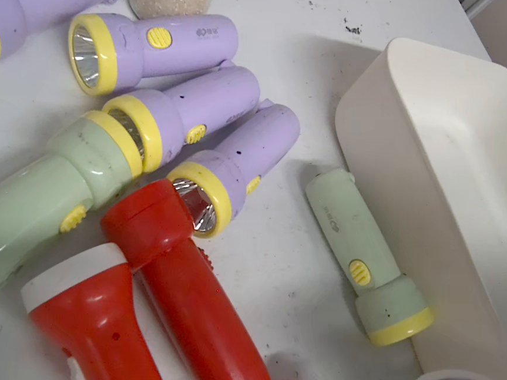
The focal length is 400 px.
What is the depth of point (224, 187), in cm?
22.7
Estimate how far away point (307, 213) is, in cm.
31.3
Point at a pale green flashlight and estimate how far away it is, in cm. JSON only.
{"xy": [363, 251], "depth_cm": 27.9}
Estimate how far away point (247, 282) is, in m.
0.262
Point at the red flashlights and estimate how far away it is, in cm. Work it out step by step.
Location: (190, 304)
Endpoints: (161, 321), (221, 287)
Apparent span = √((221 − 161)² + (321 − 287)²) = 69 px
Real span ≈ 3.5 cm
Depth = focal length × real span / apparent span = 400 × 3.5 / 69 = 20.3 cm
